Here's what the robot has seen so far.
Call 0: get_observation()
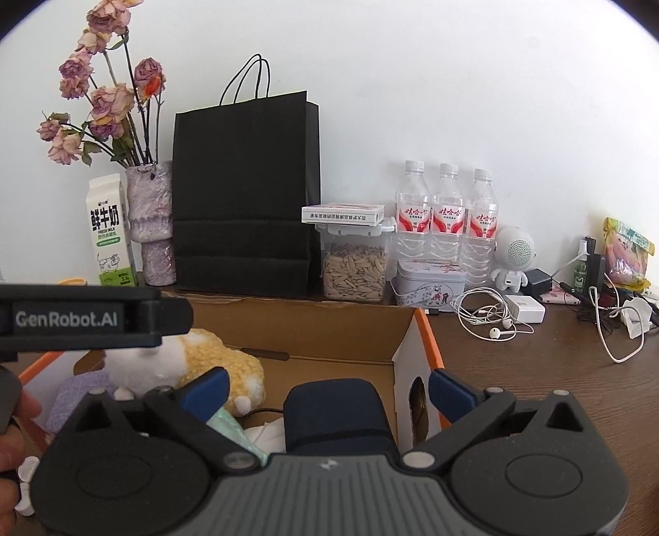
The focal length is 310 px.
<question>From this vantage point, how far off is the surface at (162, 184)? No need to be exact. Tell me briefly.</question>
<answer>Somewhere near 0.47 meters.</answer>
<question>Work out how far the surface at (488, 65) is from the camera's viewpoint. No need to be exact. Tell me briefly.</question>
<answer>0.40 meters.</answer>
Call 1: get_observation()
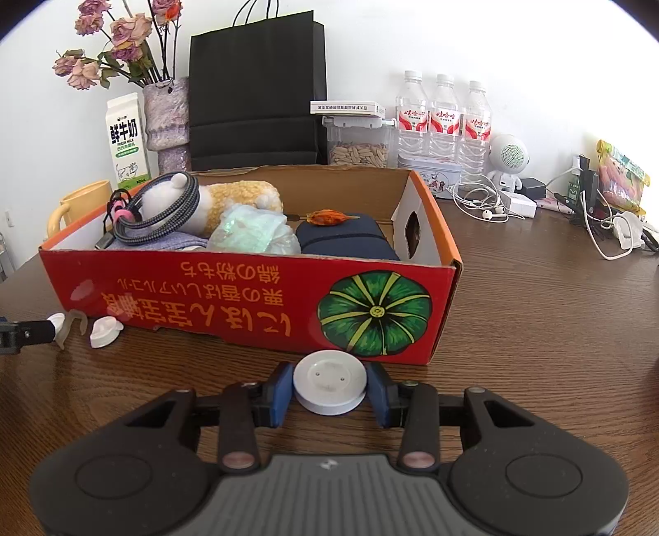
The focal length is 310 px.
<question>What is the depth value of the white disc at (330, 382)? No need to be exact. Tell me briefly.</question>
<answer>It's roughly 0.14 meters from the lens.</answer>
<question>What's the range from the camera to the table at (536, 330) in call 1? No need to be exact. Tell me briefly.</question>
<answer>It's 0.20 meters away.</answer>
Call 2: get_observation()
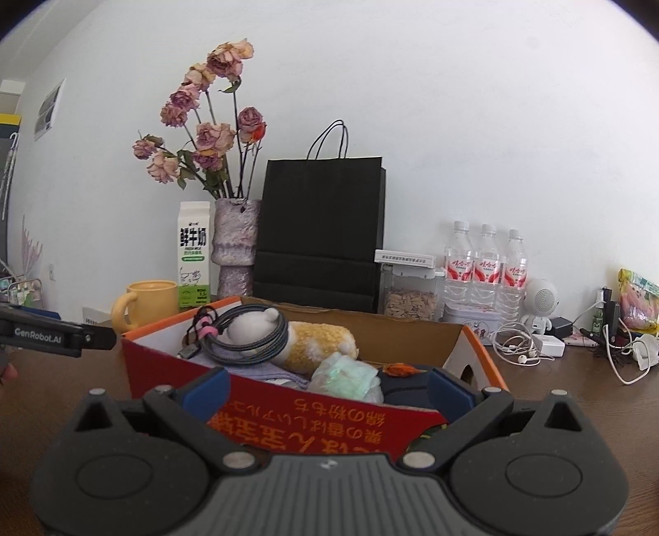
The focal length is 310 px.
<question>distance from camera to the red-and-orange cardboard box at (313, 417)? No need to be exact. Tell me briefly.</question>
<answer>I'd say 0.19 meters.</answer>
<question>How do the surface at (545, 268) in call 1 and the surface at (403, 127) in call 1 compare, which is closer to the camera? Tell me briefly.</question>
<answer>the surface at (545, 268) in call 1</answer>
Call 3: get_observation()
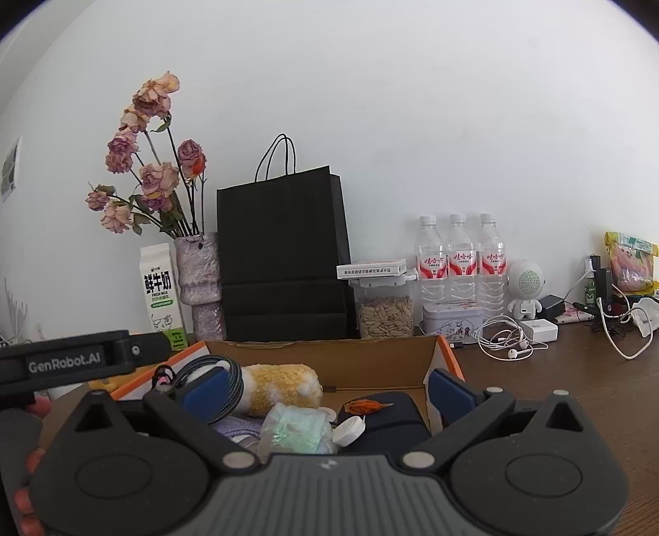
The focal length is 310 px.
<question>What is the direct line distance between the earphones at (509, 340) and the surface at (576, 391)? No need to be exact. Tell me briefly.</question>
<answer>It's about 0.18 meters.</answer>
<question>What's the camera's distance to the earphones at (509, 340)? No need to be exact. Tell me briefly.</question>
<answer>Looks like 0.45 meters.</answer>
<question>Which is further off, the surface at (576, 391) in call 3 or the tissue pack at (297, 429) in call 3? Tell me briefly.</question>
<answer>The surface at (576, 391) in call 3 lies farther out.</answer>
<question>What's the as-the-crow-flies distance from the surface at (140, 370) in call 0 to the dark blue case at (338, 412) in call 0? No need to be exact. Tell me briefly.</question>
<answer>roughly 0.14 meters</answer>
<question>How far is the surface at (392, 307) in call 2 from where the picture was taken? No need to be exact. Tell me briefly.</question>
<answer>Looks like 0.56 meters.</answer>
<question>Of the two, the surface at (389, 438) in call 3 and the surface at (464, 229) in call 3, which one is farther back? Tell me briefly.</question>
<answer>Probably the surface at (464, 229) in call 3.</answer>
